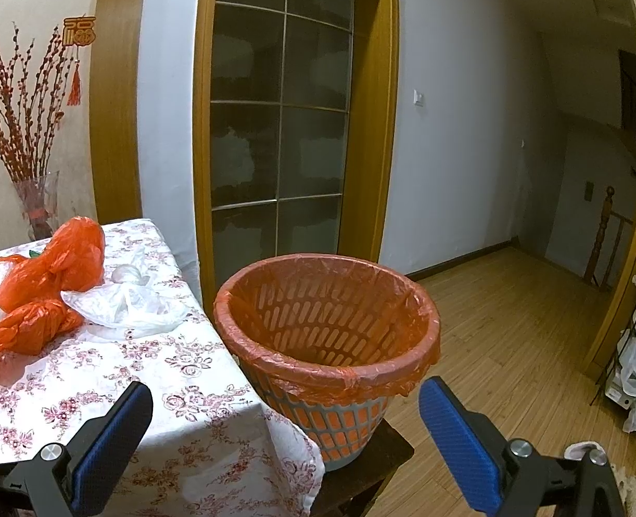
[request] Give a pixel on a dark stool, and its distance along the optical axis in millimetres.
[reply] <371, 467>, 452 millimeters
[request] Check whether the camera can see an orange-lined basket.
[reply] yep
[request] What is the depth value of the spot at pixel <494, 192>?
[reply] Roughly 2659 millimeters.
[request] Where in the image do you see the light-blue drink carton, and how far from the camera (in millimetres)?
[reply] There isn't a light-blue drink carton in this view.
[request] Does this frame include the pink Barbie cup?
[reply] nope
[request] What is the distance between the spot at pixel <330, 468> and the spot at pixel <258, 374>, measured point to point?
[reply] Approximately 247 millimeters.
